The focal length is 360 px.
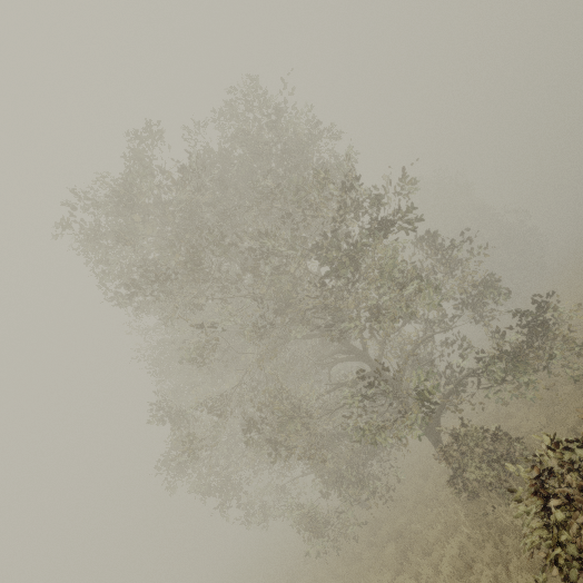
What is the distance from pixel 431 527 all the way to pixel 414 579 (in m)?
2.55

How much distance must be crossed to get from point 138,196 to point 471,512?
13878 millimetres

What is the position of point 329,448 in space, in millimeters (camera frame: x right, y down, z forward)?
(1772, 7316, 16094)

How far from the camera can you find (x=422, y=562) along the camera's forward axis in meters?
10.7

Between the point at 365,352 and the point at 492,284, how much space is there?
19.1 ft

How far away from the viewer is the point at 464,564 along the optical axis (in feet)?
30.5

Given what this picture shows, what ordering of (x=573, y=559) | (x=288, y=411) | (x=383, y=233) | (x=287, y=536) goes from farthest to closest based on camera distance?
(x=287, y=536) → (x=288, y=411) → (x=383, y=233) → (x=573, y=559)

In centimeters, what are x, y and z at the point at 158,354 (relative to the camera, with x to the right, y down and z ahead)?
(-789, 374, 2092)

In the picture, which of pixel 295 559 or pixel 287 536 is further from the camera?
pixel 287 536

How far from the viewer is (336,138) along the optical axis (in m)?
14.9

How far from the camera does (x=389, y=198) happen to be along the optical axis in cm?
1009

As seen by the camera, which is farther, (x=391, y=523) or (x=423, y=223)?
(x=423, y=223)

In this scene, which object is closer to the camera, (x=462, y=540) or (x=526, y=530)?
(x=526, y=530)

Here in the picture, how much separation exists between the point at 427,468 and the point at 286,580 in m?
10.7

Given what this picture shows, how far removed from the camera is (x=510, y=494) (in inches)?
401

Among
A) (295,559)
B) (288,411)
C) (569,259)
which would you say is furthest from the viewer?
(569,259)

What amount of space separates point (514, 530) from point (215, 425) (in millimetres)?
10312

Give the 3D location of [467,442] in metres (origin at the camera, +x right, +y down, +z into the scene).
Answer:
(5.43, 4.65, 10.69)

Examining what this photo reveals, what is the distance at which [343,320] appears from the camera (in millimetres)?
10991

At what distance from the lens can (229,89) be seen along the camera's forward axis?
47.1 feet

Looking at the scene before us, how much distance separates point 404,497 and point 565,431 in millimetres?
8271
